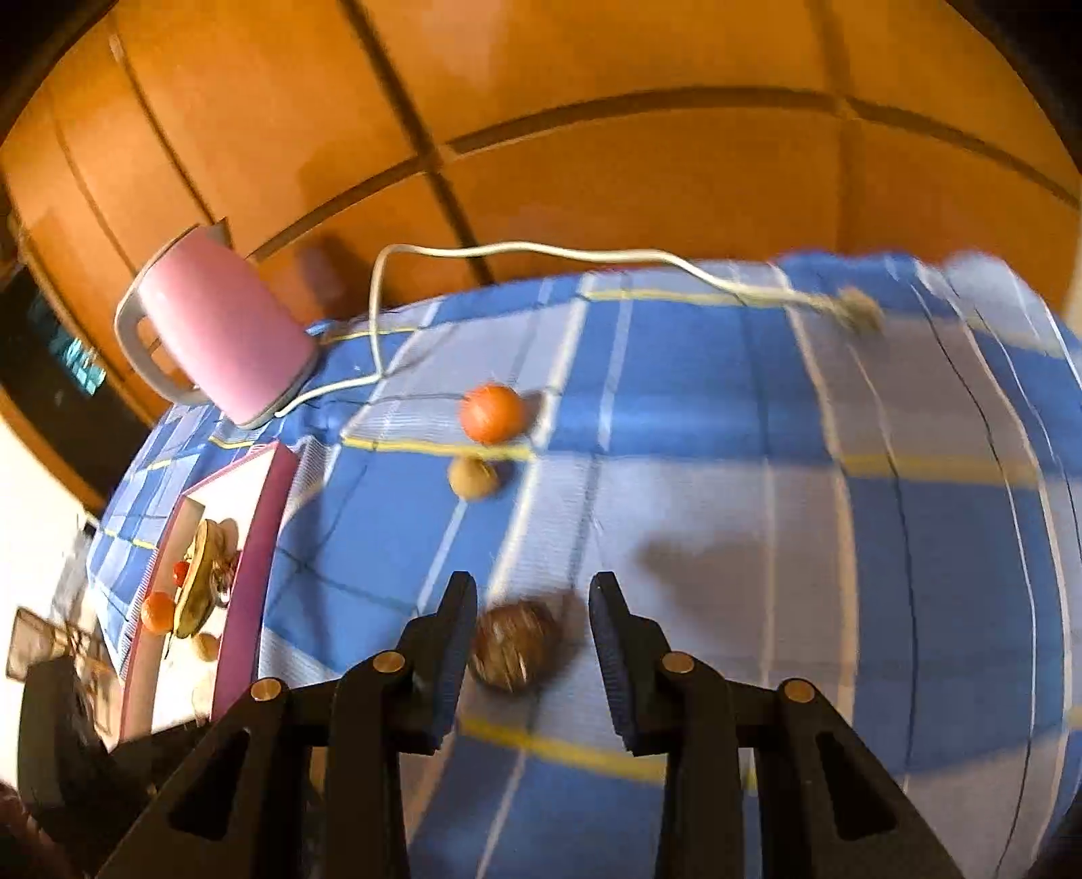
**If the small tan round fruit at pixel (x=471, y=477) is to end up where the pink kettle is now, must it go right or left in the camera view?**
left

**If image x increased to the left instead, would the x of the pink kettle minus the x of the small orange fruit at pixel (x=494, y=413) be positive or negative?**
positive

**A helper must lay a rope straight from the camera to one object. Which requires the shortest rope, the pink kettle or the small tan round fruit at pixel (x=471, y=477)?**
the small tan round fruit

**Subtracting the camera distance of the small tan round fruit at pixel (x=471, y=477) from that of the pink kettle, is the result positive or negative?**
positive

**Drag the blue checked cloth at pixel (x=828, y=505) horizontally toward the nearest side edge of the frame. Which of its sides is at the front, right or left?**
right

